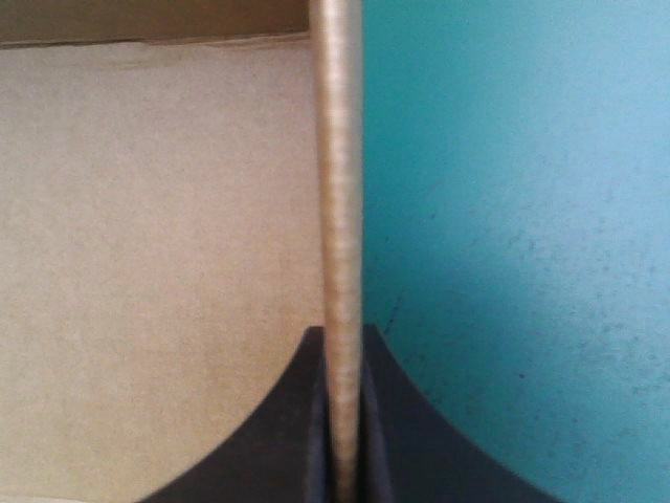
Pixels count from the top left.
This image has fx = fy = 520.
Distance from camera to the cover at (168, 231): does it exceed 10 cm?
Yes.
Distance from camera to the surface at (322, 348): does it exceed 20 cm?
No.
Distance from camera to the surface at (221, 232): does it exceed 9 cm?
Yes.
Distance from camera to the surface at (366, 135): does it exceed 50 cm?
No.
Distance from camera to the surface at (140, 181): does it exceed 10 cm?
Yes.
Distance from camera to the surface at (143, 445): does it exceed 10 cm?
Yes.
